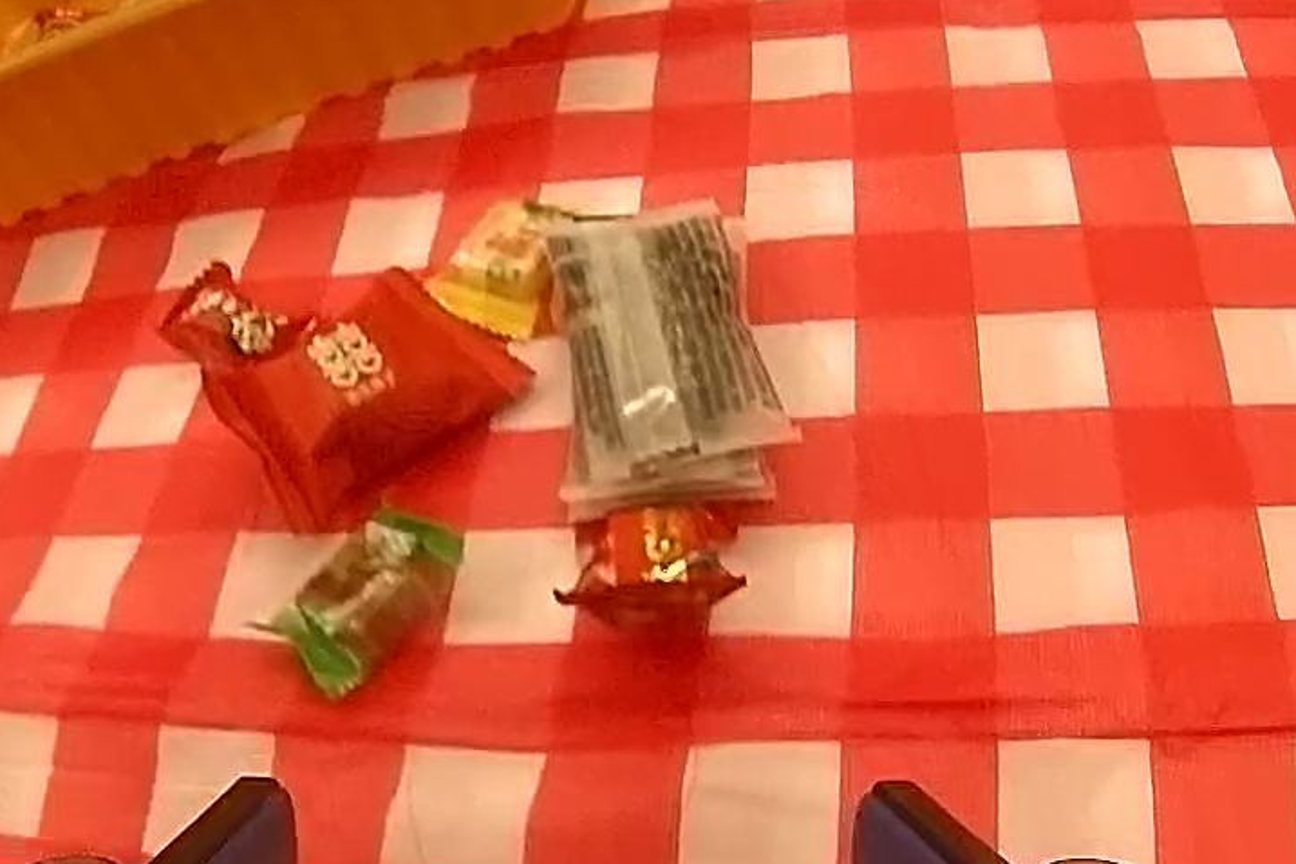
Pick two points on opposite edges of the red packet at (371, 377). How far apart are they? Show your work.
Real size ~ 5.6 cm
Opposite edges: (261, 458), (454, 318)
Size in the image = sqrt((454 - 261)**2 + (458 - 318)**2) = 238 px
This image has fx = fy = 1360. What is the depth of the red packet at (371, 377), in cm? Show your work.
Depth = focal length * real size / size in the image = 1360 * 5.6 / 238 = 32.0 cm
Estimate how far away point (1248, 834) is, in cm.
20.8
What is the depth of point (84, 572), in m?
0.313
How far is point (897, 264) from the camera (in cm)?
31.2
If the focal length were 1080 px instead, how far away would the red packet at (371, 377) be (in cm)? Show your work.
Depth = focal length * real size / size in the image = 1080 * 5.6 / 238 = 25.4 cm
